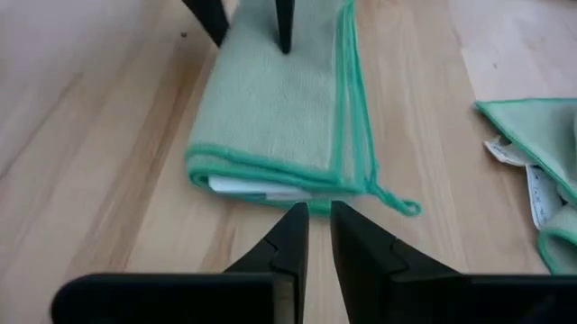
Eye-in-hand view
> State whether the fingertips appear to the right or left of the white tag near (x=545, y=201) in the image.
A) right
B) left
B
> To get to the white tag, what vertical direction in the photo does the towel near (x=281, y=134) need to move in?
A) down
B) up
A
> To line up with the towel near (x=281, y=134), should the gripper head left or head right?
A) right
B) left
B
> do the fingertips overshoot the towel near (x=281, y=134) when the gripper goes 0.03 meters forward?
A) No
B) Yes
A
